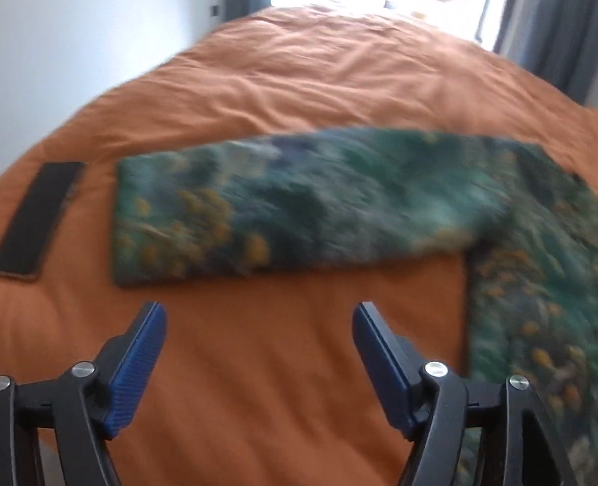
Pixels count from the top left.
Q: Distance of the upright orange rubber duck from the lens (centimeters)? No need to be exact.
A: This image doesn't seem to have an upright orange rubber duck in it.
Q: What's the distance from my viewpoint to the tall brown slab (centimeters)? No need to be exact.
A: This image doesn't seem to have a tall brown slab in it.
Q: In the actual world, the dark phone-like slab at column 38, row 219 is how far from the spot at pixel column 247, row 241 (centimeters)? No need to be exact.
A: 25cm
